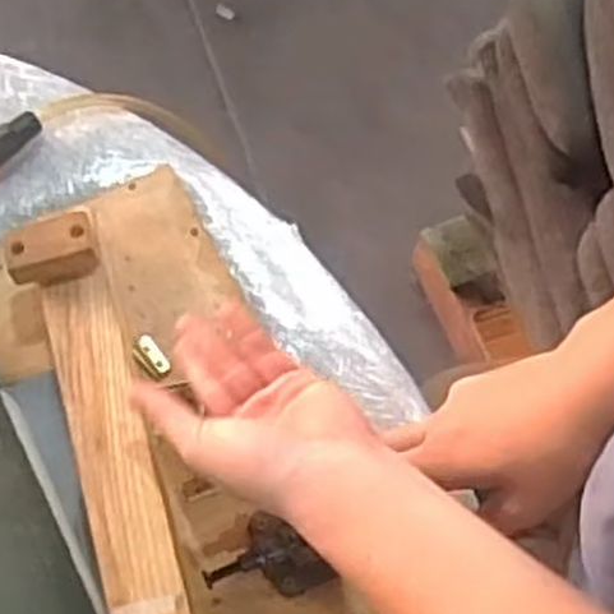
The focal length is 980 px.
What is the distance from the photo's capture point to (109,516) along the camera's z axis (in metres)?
0.563

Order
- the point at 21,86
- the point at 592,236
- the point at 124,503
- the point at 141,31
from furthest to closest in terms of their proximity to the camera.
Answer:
1. the point at 141,31
2. the point at 592,236
3. the point at 21,86
4. the point at 124,503

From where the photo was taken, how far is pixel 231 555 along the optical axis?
0.609 metres

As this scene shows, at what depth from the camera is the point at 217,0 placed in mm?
1751

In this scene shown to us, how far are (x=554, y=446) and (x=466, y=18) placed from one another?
4.638ft

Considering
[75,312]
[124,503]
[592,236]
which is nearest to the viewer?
[124,503]

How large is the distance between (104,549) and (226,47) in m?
1.319

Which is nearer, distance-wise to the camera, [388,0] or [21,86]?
[21,86]

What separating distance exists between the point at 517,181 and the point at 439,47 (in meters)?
0.712

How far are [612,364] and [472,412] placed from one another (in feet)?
0.259

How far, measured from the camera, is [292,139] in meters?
1.663

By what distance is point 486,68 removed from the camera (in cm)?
114.8

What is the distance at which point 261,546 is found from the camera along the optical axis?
1.931 ft

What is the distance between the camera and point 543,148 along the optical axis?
3.550ft

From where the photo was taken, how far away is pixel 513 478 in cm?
54.8

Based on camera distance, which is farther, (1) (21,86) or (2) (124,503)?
(1) (21,86)

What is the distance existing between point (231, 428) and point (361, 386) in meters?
0.193

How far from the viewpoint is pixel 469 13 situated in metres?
1.833

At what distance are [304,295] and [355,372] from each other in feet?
0.223

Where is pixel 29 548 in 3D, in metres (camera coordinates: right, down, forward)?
(-0.163, 0.141, 0.554)

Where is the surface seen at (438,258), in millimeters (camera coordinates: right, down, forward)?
(182, -64, 1458)

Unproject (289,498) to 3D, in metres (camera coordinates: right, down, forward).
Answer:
(-0.009, 0.095, 0.482)

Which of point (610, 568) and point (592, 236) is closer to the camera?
point (610, 568)
